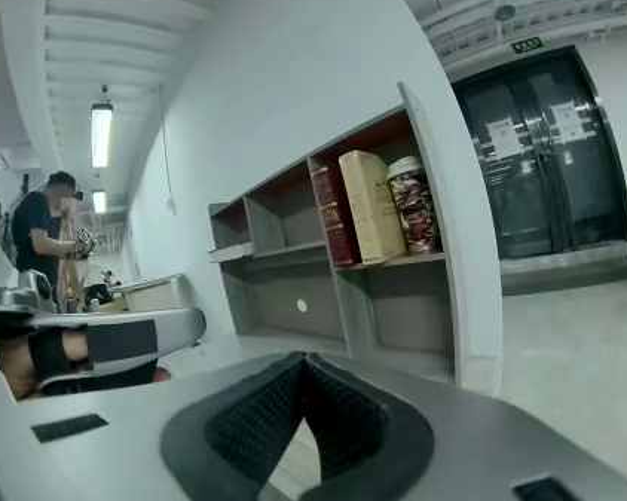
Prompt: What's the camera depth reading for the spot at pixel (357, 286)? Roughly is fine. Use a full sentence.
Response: The camera is separated from the spot at pixel (357, 286) by 57 cm.

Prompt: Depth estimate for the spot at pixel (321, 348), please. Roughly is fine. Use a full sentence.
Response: From the viewpoint of this photo, the spot at pixel (321, 348) is 68 cm away.

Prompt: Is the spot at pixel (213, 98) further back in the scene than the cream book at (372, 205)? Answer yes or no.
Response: Yes.

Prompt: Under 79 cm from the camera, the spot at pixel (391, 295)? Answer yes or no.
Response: Yes.

